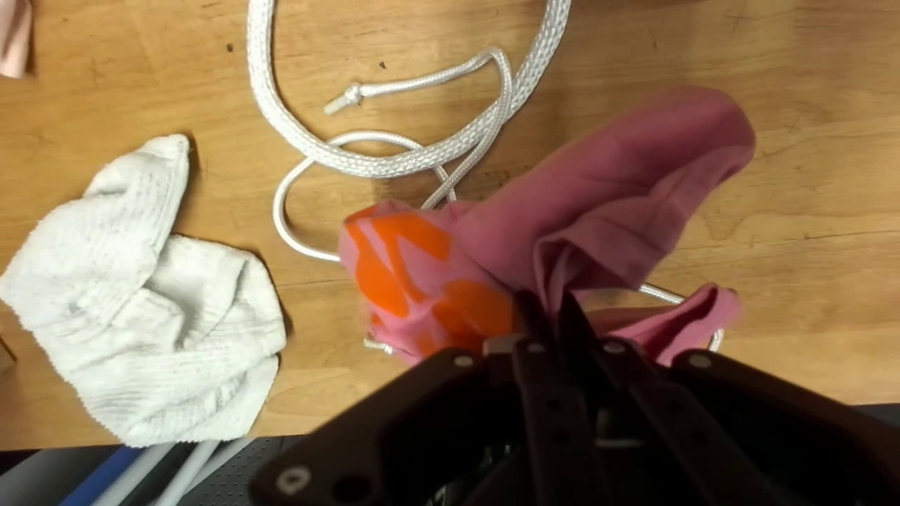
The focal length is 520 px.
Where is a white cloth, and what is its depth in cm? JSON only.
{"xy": [145, 304], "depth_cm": 36.2}
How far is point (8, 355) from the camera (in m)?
0.441
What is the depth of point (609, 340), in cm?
13.2
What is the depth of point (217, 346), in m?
0.374
